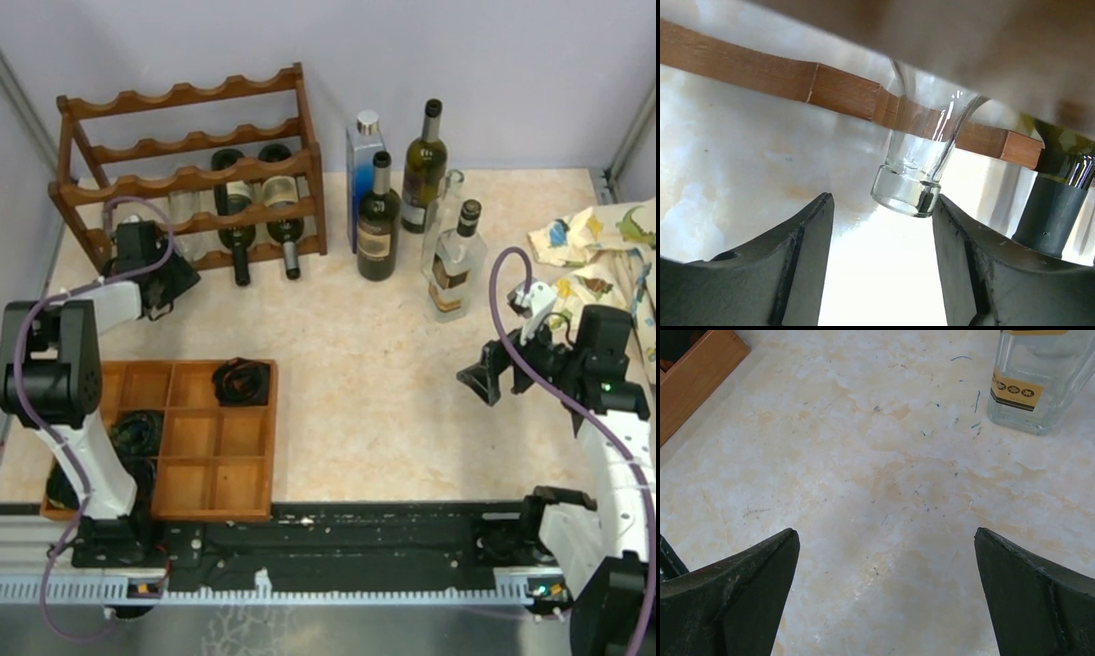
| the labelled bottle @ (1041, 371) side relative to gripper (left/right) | right |
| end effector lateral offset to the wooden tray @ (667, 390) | left: 9.9 in |
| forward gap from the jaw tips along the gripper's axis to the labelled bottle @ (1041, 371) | 4.2 in |
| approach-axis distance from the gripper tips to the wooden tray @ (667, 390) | 8.6 in |
